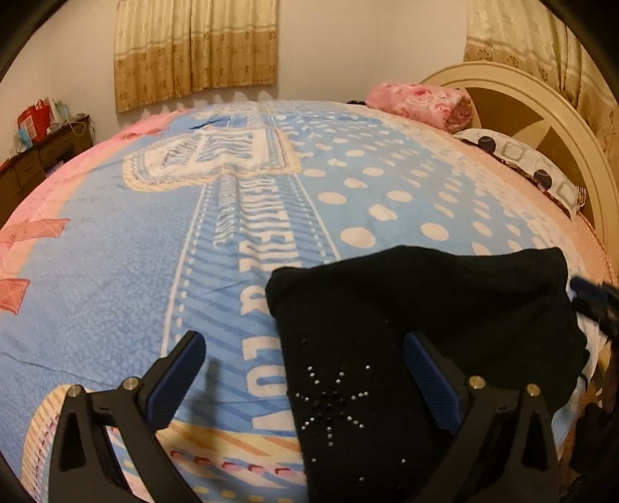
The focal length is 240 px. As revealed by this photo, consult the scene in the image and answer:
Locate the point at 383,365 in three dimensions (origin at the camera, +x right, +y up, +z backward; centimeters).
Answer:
(3.3, -4.1, -8.7)

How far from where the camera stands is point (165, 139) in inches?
17.32

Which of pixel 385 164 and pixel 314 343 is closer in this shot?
pixel 314 343

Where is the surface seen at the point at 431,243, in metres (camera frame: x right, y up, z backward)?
(0.125, 0.020, -0.203)

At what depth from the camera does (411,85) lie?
92.6 cm

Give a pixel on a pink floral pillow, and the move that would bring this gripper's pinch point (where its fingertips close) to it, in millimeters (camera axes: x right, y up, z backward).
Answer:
[419,103], offset (588, 845, -743)

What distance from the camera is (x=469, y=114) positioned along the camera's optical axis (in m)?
0.889

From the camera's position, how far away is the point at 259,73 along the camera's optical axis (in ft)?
4.918

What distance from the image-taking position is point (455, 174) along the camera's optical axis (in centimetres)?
37.6

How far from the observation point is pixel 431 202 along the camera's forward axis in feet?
0.861

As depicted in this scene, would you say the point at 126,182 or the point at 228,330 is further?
the point at 126,182

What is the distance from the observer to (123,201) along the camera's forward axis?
23.9 centimetres

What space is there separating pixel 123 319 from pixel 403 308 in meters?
0.177

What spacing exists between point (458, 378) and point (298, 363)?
0.063 meters

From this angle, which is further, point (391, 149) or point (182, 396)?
point (391, 149)

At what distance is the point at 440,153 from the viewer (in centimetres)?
49.4

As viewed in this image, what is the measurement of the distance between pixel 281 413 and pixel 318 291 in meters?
0.065

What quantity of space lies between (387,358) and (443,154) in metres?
0.608
